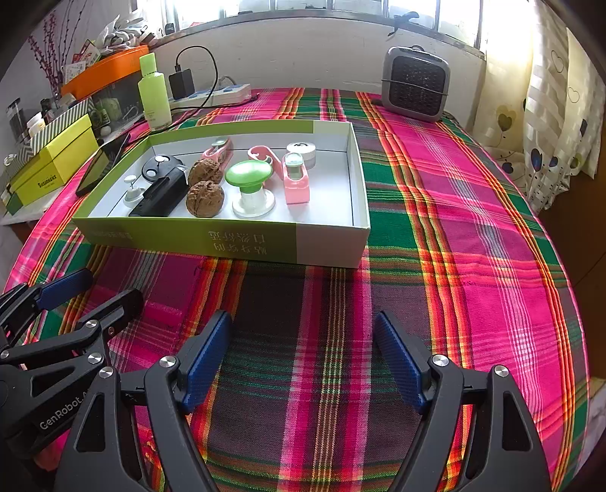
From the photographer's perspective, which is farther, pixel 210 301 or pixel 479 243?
pixel 479 243

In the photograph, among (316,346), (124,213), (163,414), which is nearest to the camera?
(163,414)

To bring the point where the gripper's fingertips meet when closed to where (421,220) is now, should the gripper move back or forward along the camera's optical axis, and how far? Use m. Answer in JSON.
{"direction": "forward", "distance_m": 0.037}

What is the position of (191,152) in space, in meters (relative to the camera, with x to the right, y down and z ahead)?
(-0.129, -0.120, 0.235)

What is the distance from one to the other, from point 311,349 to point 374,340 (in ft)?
0.110

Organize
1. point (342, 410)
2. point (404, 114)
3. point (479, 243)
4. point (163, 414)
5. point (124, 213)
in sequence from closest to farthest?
point (163, 414), point (342, 410), point (479, 243), point (124, 213), point (404, 114)

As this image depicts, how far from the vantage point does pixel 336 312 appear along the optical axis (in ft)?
0.408

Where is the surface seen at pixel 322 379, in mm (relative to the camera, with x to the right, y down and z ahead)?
(11, 62, 102)

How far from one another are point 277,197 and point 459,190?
7.40 inches

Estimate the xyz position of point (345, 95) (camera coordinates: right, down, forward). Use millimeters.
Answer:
(94, -333, 400)

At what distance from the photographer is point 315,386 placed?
10.0cm

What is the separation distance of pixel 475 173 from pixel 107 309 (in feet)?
1.246

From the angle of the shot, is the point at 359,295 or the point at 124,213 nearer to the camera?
the point at 359,295

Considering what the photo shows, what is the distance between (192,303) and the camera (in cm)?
12.8

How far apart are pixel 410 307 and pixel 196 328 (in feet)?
0.406

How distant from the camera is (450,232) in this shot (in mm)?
159

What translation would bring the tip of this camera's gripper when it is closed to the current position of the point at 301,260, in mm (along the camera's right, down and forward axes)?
(-1, -33, 9)

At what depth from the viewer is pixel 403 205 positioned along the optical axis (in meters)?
0.176

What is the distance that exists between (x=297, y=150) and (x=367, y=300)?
14.1 cm

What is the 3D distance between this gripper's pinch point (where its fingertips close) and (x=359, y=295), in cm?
3.5

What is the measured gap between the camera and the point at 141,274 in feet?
0.459

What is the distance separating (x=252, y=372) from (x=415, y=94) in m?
0.437

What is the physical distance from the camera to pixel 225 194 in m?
0.186

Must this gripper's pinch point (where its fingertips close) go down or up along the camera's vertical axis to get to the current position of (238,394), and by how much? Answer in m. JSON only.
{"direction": "down", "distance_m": 0.033}

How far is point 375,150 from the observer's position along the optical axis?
23.5 centimetres

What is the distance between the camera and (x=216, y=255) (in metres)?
0.144
